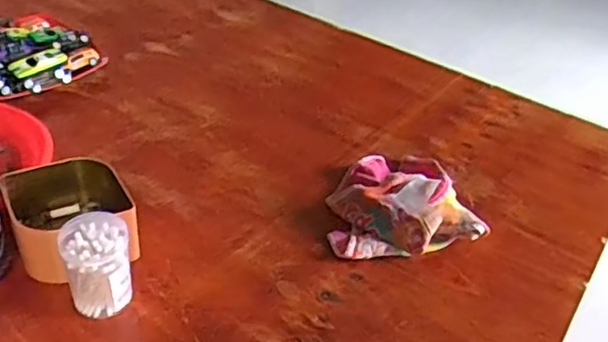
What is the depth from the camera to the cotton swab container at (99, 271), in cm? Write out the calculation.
Edge pixels: (94, 211), (94, 318)
True size across the line of sight: about 9.0 cm
Apparent size = 318 - 211 = 107 px
Focal length: about 590 px
Depth = focal length * true size / apparent size = 590 * 9.0 / 107 = 49.6 cm
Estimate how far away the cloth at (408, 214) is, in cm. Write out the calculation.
Edge pixels: (326, 238), (489, 226)
True size across the line of sight: about 17.4 cm
Apparent size = sqrt((489 - 326)^2 + (238 - 226)^2) = 163 px
Depth = focal length * true size / apparent size = 590 * 17.4 / 163 = 63.0 cm
